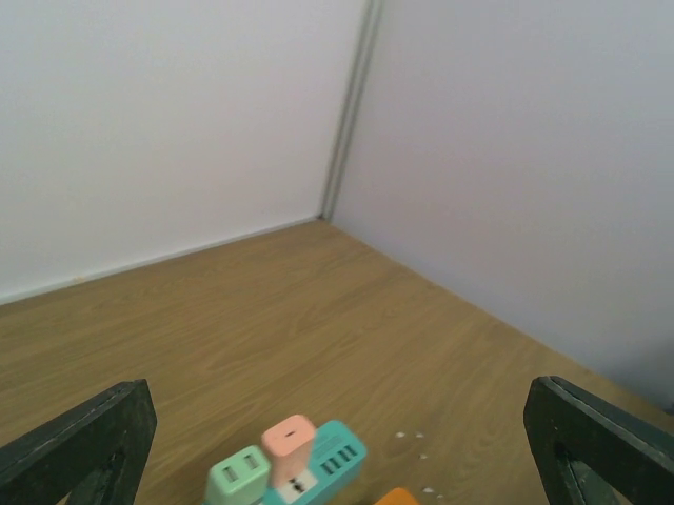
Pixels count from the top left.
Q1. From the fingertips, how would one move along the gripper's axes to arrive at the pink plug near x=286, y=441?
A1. left 1.6 inches, down 8.0 inches, forward 6.4 inches

